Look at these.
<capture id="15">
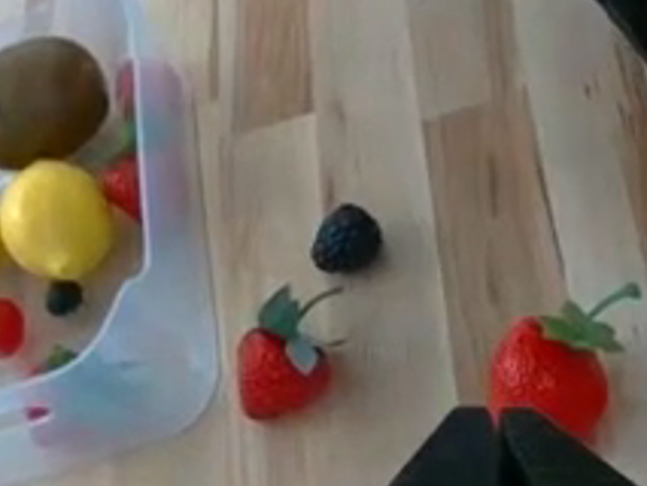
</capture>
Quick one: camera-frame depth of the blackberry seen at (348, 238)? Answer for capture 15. about 35.3cm
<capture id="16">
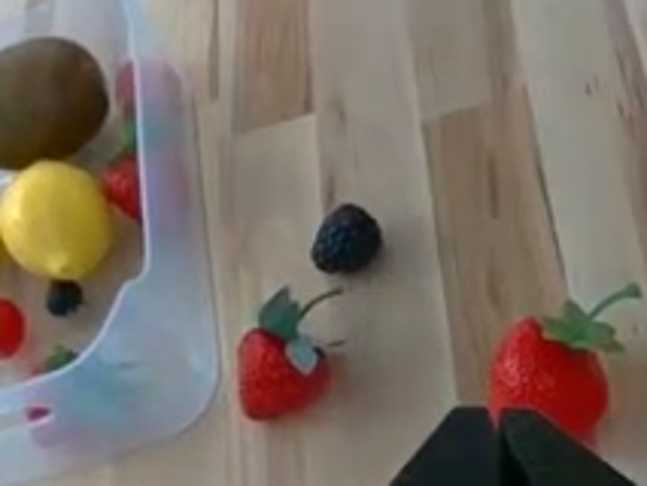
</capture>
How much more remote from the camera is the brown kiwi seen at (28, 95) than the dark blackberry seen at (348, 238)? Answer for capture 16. about 5.4cm
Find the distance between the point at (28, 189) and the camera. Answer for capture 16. about 38.8cm
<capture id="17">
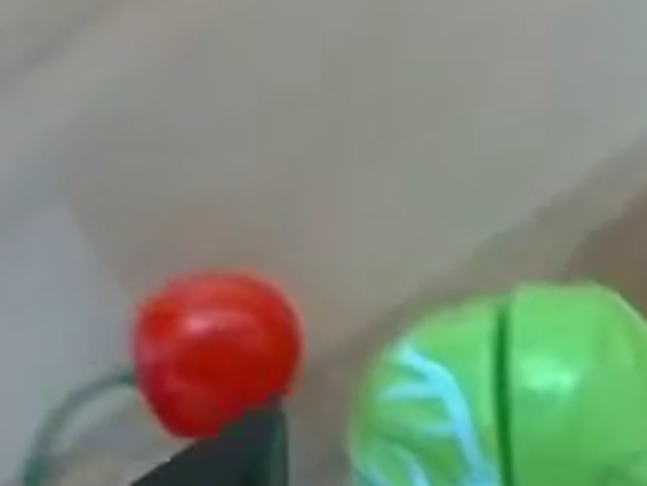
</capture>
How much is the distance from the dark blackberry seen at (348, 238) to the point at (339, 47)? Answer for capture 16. about 10.7cm
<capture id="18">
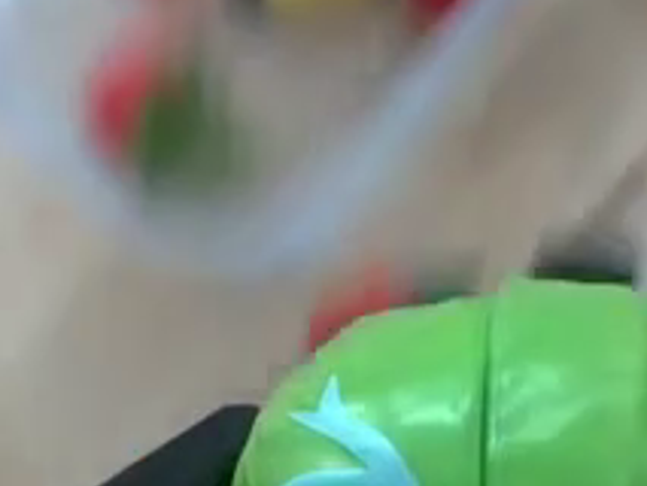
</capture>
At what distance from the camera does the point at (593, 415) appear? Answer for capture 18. about 7.5cm
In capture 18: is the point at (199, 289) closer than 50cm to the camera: yes
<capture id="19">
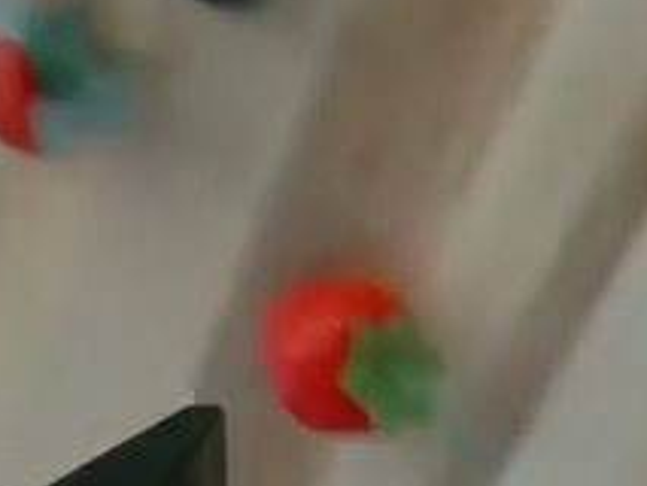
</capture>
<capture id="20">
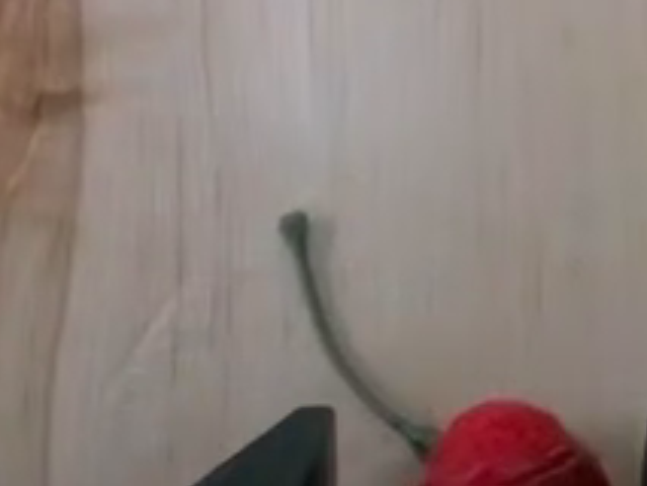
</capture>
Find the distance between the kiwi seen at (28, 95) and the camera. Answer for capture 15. about 40.7cm
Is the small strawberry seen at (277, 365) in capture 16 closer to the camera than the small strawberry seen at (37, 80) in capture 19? no
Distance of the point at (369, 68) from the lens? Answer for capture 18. about 26.7cm
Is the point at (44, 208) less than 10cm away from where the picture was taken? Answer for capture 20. no
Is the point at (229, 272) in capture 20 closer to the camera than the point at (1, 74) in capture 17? yes
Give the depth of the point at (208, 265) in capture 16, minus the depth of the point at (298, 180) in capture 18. 12.4cm
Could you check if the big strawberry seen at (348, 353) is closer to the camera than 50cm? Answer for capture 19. yes
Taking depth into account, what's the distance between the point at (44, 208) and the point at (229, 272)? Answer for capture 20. about 2.4cm
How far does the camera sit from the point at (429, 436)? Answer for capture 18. about 7.7cm
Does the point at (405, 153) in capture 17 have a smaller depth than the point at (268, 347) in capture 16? yes
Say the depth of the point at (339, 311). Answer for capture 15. about 36.3cm
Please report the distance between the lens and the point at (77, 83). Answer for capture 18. about 27.6cm
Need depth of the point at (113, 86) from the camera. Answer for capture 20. about 12.7cm
